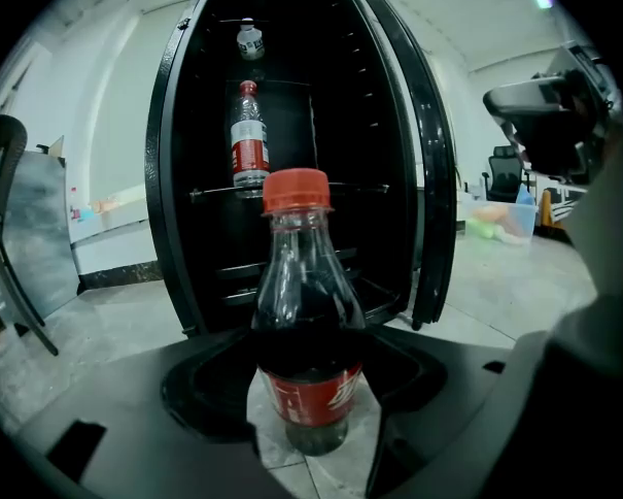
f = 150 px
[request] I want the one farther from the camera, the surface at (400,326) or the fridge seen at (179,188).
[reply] The surface at (400,326).
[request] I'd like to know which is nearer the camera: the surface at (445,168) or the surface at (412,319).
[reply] The surface at (445,168).
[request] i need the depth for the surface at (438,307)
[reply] 8.5 inches.
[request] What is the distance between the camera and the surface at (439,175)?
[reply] 7.0 inches.
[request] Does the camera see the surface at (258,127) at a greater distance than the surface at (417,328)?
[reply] No.
